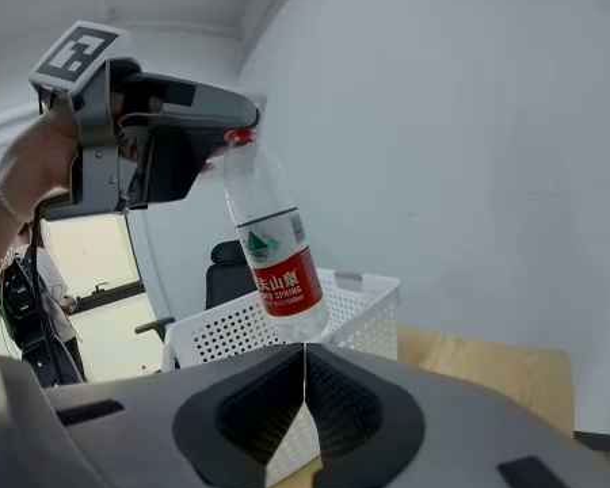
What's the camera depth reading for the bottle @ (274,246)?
About 16.4 centimetres from the camera.
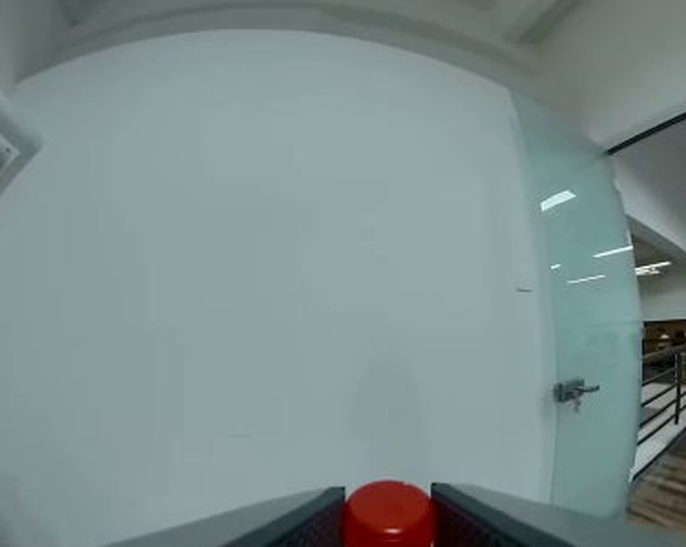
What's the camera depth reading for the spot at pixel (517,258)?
About 100.4 centimetres from the camera.
